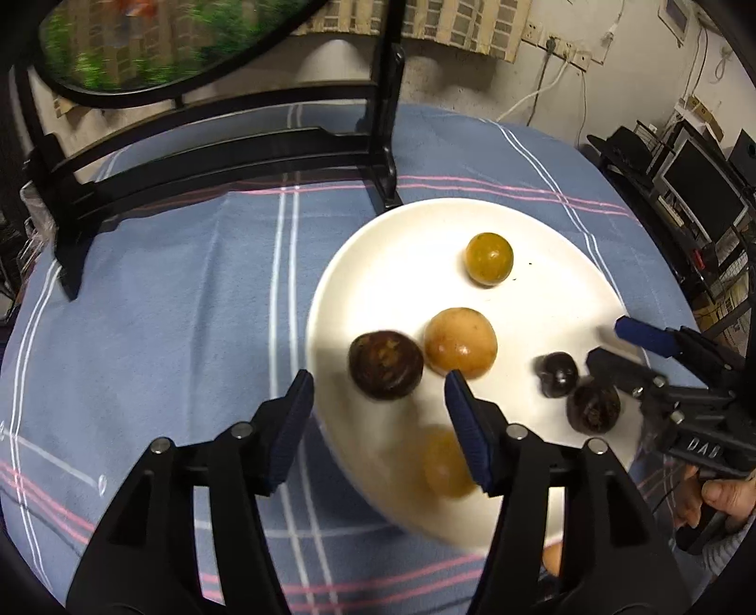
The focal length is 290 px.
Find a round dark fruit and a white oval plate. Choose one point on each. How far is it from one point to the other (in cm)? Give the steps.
Round dark fruit: at (384, 359), depth ≈ 15.1 cm
White oval plate: at (397, 272), depth ≈ 20.2 cm
Gap across the image ≈ 5.2 cm
Depth gap = 20.2 − 15.1 = 5.1 cm
Distance = √(gap across the image² + depth gap²) = √(5.2² + 5.1²) = 7.3 cm
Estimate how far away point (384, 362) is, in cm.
15.0
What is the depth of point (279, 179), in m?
0.27
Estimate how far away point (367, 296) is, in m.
0.19
